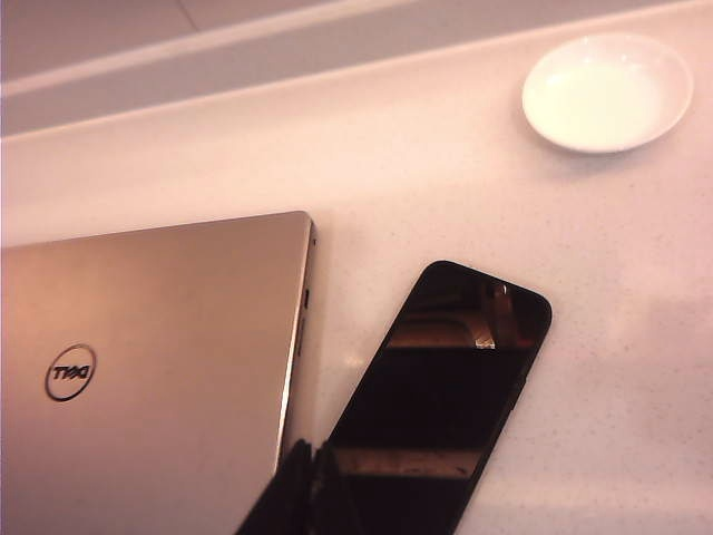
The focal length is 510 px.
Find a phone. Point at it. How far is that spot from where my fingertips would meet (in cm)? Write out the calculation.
Where the fingertips would meet: pixel (315, 463), depth ≈ 9.6 cm
Phone: pixel (446, 380), depth ≈ 28.2 cm
Forward = object depth - fingertip depth = 28.2 - 9.6 = 18.6 cm
Right of the fingertips ≈ 5.5 cm
Down from the fingertips ≈ 2.7 cm
Straight-line distance = √(forward² + right² + down²) = √(18.6² + 5.5² + 2.7²) = 19.6 cm
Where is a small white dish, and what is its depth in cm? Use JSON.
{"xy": [608, 89], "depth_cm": 34.9}
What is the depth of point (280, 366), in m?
0.303
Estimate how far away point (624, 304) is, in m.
0.285
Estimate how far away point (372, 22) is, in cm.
40.7
